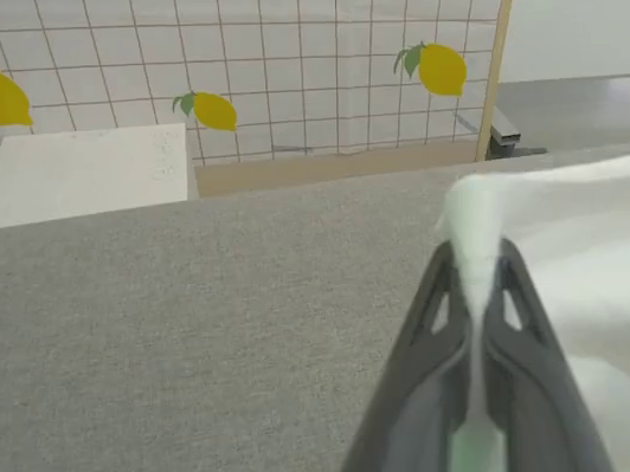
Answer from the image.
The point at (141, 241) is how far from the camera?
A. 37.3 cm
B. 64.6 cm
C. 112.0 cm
A.
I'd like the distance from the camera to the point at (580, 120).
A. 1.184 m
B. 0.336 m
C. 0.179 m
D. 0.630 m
A.
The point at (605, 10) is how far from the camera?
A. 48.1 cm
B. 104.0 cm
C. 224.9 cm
B.
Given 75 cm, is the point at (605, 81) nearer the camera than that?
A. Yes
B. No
B.
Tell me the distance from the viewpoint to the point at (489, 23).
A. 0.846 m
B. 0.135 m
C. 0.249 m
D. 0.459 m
A.
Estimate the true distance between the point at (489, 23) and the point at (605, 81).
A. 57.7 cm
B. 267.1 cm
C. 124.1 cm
A.
